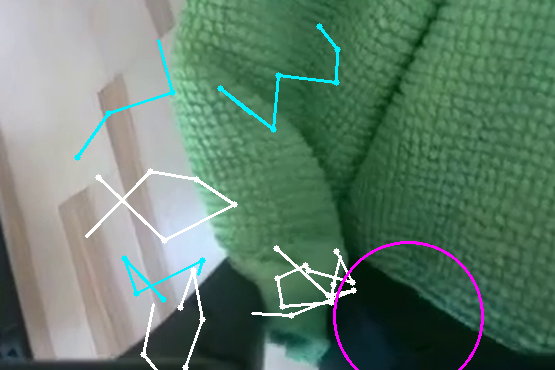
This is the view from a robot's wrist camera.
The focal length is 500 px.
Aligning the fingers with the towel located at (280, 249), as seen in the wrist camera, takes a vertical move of 10 millimeters up.
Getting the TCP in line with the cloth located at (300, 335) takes 2 millimeters to the right and 3 millimeters down.
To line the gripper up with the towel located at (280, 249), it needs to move 2 millimeters to the left.
